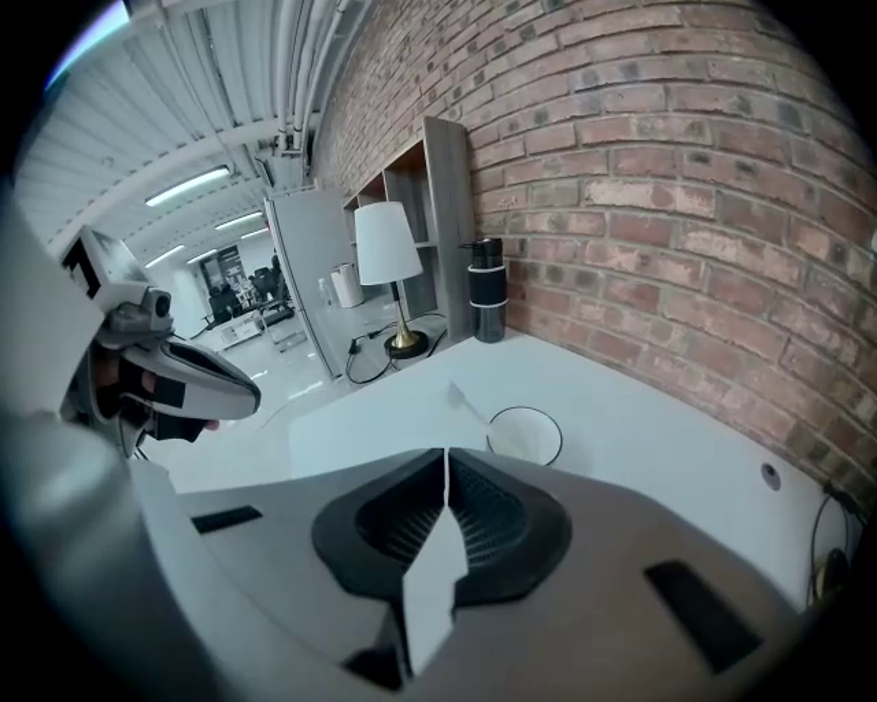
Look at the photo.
> The white-shaded lamp at pixel (388, 257) and the black bottle at pixel (488, 291): distance?
23 cm.
> Estimate the actual length of the black bottle at pixel (488, 291).
24 cm.
> What's the camera depth reading for the white-shaded lamp at pixel (388, 257)?
42 cm.
> What's the distance to the black bottle at pixel (488, 291) from the camera position?
45 cm.
> How wide should I open the fingers to get around the black bottle at pixel (488, 291)?
8 cm.
